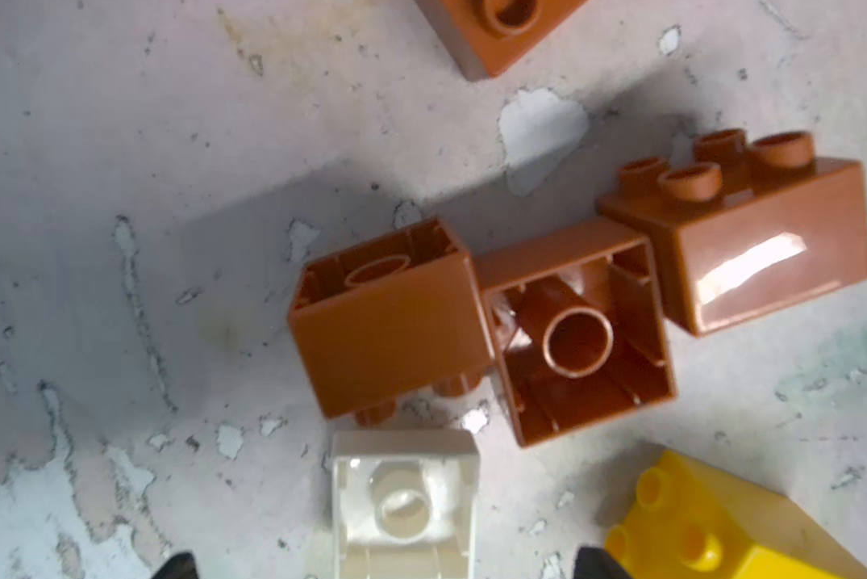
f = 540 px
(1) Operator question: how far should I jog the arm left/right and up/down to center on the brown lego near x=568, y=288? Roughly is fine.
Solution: 4 cm right and 4 cm up
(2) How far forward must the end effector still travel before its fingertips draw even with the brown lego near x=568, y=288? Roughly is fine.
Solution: approx. 3 cm
